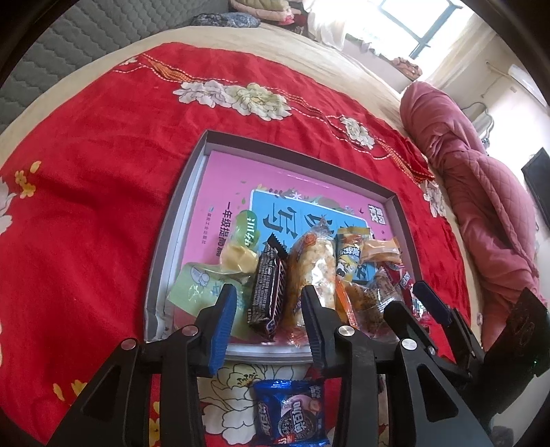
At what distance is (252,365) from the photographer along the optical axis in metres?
0.146

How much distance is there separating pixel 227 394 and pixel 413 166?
56.7cm

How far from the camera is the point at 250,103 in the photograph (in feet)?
1.011

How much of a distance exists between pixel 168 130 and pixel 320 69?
0.680 meters

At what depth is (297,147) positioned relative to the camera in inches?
11.71

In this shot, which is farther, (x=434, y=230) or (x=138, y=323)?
(x=434, y=230)

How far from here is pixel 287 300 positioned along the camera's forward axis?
16.1 cm

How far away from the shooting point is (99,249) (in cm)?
14.4

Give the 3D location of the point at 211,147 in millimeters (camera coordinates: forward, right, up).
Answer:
(234, -71, 107)

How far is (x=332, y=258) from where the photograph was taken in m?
0.167

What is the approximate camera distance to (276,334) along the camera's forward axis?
0.163m

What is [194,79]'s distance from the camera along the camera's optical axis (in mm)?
297

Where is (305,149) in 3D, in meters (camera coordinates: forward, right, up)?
(0.300, 0.052, 0.130)

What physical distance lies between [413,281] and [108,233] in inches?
14.26

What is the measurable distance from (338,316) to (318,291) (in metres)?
0.055

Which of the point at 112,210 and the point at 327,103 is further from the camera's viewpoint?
the point at 327,103

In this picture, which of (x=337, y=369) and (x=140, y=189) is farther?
(x=140, y=189)
